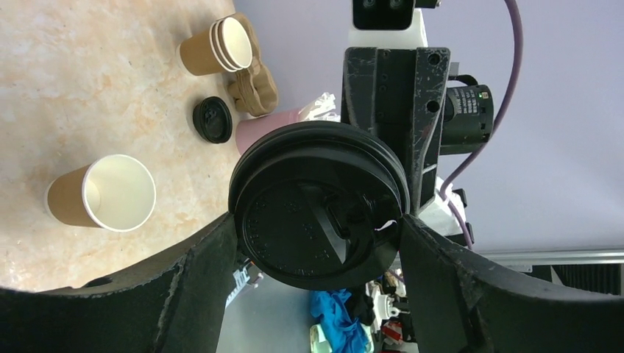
Which has the lower depth value, the spot at pixel x=488, y=198 or the open cup at x=110, y=193?
Answer:
the open cup at x=110, y=193
Estimate the camera's range to the round black lid at x=320, y=206.
Answer:
about 13.4 centimetres
Distance of the spot at pixel x=232, y=151 from the lens?
Answer:
about 71.2 centimetres
Estimate how far from the lens the spot at pixel x=305, y=50 is.
Answer:
about 85.0 centimetres
Distance of the open cup at x=110, y=193 relative to the round black lid at x=320, y=206?
Answer:
about 39.2 centimetres
